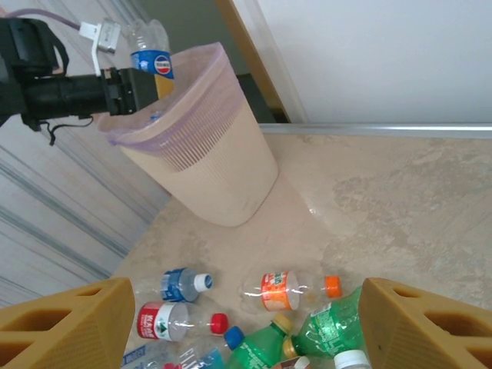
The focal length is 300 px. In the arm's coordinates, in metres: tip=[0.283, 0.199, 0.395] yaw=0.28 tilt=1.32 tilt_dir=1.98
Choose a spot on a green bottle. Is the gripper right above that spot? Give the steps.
Green bottle: pixel (330, 332)
Spot straight below the gripper: below the picture
Offset right in the picture ≈ -0.044 m
Offset up in the picture ≈ 0.106 m
Picture right, in the arm's axes = (cos(yaw), sin(yaw)) = (cos(0.28), sin(0.28)) = (0.961, 0.276)
Picture up, in the arm's axes = (-sin(yaw), cos(yaw)) = (-0.276, 0.961)
Move = offset right · picture right + offset up · picture up = -0.044 · (0.961, 0.276) + 0.106 · (-0.276, 0.961) = (-0.072, 0.090) m
New position = tip + move = (0.283, 0.199) + (-0.072, 0.090) = (0.211, 0.289) m
Length of the move = √((-0.072)² + 0.090²) = 0.115 m
Lined up (within 0.02 m)? 0.115 ≥ 0.02, so no
